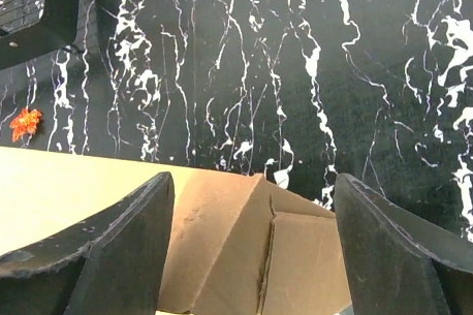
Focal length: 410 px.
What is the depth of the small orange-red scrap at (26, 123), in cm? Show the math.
True size ~ 4.8 cm
Edge pixels: (12, 138), (38, 111)
Size in the image = sqrt((38 - 12)**2 + (138 - 111)**2) = 37 px
Depth = focal length * true size / size in the image = 410 * 4.8 / 37 = 53.2 cm
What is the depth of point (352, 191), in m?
0.126
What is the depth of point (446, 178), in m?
0.304
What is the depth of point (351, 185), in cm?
13.0
